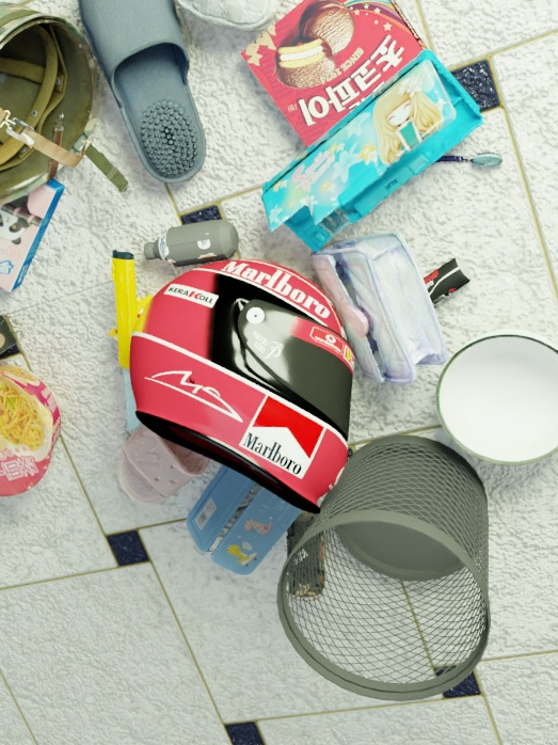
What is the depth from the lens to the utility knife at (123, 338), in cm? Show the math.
Opposite edges: (130, 252), (127, 430)
Actual size across the view ≈ 21.2 cm
Size in the image = √((130 - 127)² + (430 - 252)²) = 178 px
Focal length ≈ 980 px
Distance = focal length × actual size / size in the image = 980 × 21.2 / 178 = 116.7 cm
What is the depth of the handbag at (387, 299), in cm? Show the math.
Opposite edges: (345, 240), (412, 381)
Actual size across the view ≈ 16.9 cm
Size in the image = √((412 - 345)² + (381 - 240)²) = 156 px
Distance = focal length × actual size / size in the image = 980 × 16.9 / 156 = 106.2 cm
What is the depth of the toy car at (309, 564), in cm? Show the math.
Opposite edges: (305, 512), (307, 599)
Actual size across the view ≈ 11.0 cm
Size in the image = √((307 - 305)² + (599 - 512)²) = 87 px
Distance = focal length × actual size / size in the image = 980 × 11.0 / 87 = 123.9 cm
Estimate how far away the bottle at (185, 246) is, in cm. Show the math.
Opposite edges: (144, 252), (238, 236)
Actual size across the view ≈ 11.0 cm
Size in the image = √((238 - 144)² + (252 - 236)²) = 95 px
Distance = focal length × actual size / size in the image = 980 × 11.0 / 95 = 113.5 cm
